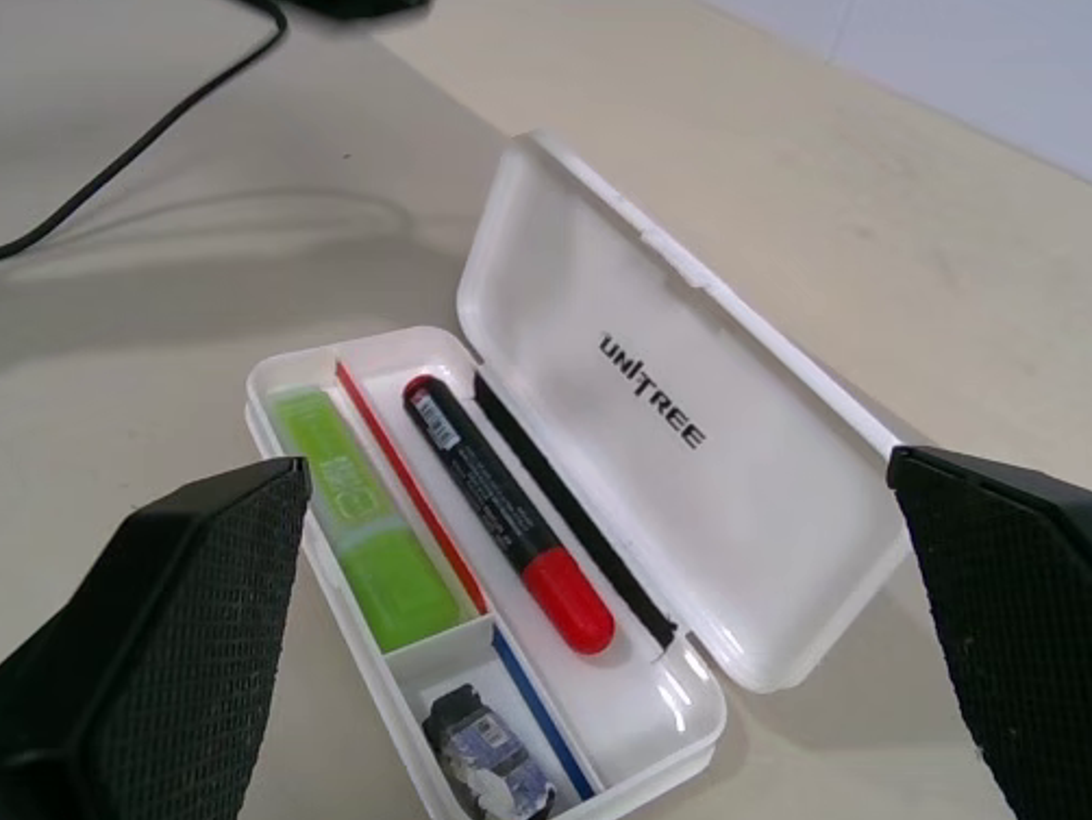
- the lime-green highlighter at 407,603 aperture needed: 2.4 cm
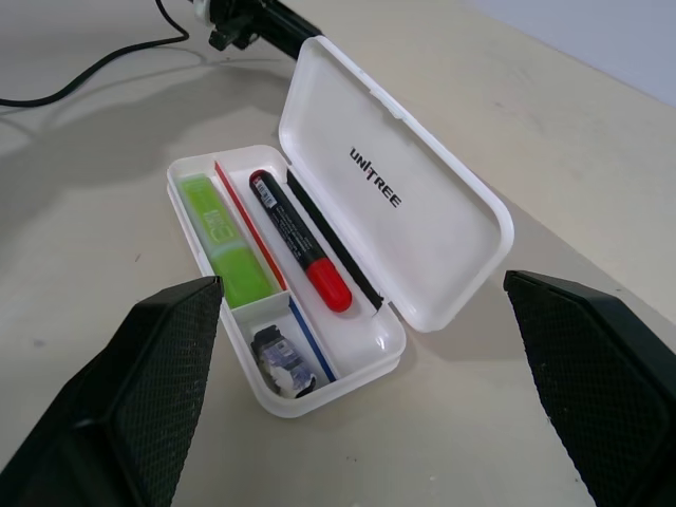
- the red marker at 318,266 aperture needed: 1.6 cm
